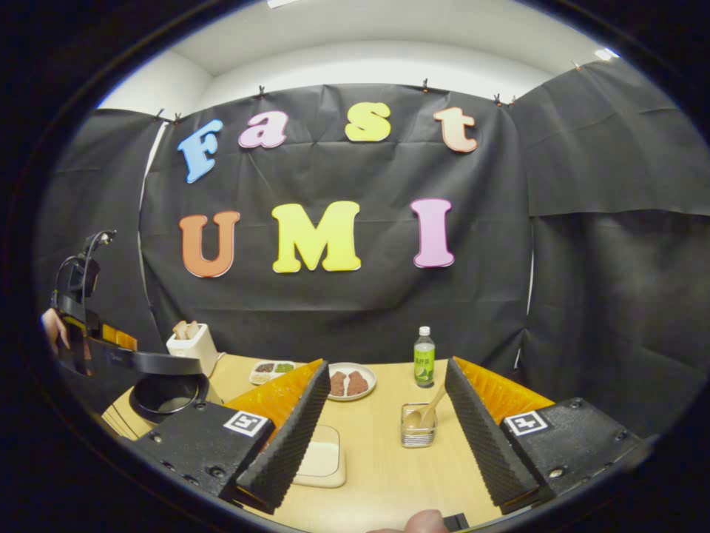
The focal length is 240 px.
Question: What's the as-the-crow-flies distance from point x=472, y=293 to the chopstick holder at x=418, y=428? Report lengths in inches. A rough figure will do. Write numbers in words.
Answer: twenty-eight inches

Question: Report the depth value at point x=395, y=153. Report lengths in inches. A rough figure will do. Write numbers in words.
Answer: thirty-six inches

Question: Which is further into the scene, point x=472, y=293 or the chopstick holder at x=418, y=428?
Answer: point x=472, y=293

Question: Does point x=562, y=259 lie farther from the camera than point x=492, y=116? Yes or no?
Answer: no

Question: If I'm looking through this camera, how far away is point x=248, y=199? Report lengths in inches. A rough figure will do. Write numbers in words.
Answer: thirty-five inches

Question: Find the depth of point x=483, y=216. Report lengths in inches. A rough figure will do. Write numbers in words.
Answer: thirty-five inches

